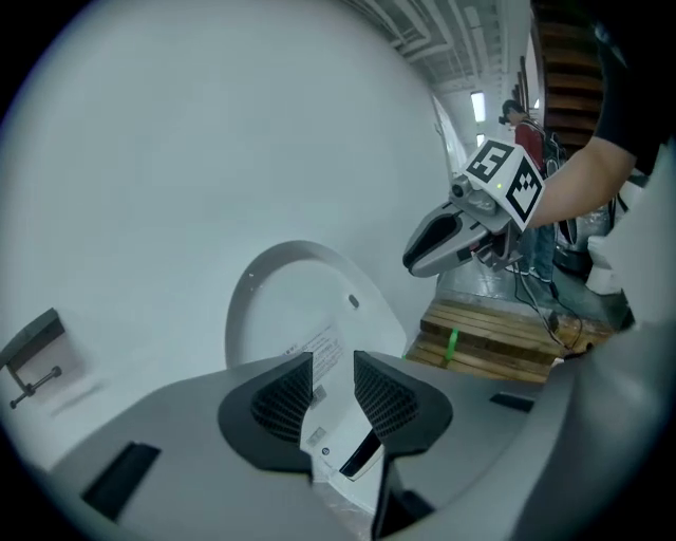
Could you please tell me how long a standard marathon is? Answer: About 42.2 kilometres
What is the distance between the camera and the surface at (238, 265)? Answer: about 29.5 cm
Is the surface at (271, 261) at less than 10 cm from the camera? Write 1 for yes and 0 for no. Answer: 0
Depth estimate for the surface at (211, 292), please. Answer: about 26.3 cm
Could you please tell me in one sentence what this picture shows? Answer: It is a fisheye view from a gripper with dark ribbed fingertips, facing a large white surface with a rounded white fixture, while another gripper and a person's arm appear on the right.
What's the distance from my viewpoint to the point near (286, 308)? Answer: about 28.5 cm
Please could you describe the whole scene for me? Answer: A large smooth white surface fills much of the view, with a rounded white fixture near the middle and a dark bracket-like part on the left. On the right, a person's arm reaches in beside a second gripper that carries a cube with black and white markers. Behind it are wooden planks, a person in a red top and a ceiling with pipes and lights.
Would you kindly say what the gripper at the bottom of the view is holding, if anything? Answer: It does not appear to be holding anything, as its fingertips are apart.
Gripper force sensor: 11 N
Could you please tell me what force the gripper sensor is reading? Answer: 11 N
